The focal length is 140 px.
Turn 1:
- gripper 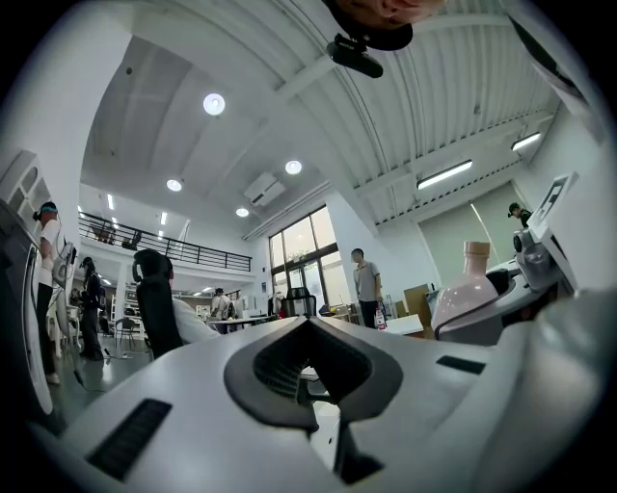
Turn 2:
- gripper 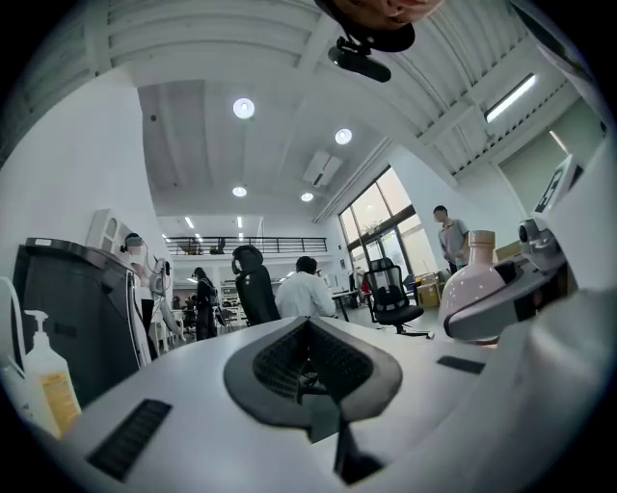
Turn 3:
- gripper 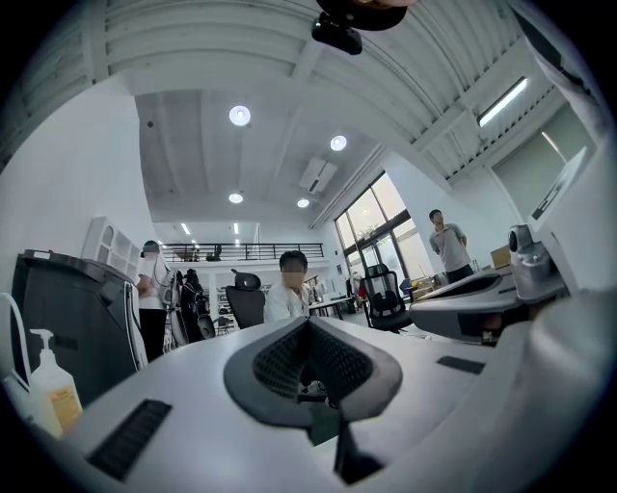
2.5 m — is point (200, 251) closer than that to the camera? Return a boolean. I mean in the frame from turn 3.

false

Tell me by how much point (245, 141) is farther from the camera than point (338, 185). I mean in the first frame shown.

1.80 m

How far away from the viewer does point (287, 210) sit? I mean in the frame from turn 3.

7.07 m

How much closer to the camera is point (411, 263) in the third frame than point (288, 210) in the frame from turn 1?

1.95 m

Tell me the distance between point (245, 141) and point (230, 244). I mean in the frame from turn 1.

4.47 m

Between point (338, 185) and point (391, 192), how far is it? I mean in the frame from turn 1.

1.39 m

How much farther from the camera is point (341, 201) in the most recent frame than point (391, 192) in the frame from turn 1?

3.46 m

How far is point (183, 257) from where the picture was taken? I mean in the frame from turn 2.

4.57 m

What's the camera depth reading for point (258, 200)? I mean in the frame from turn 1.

5.42 m

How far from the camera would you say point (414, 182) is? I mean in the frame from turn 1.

2.27 m

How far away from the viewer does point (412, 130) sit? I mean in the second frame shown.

1.41 m

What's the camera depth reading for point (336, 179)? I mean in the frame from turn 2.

5.96 m

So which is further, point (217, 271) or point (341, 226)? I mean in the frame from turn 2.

point (341, 226)

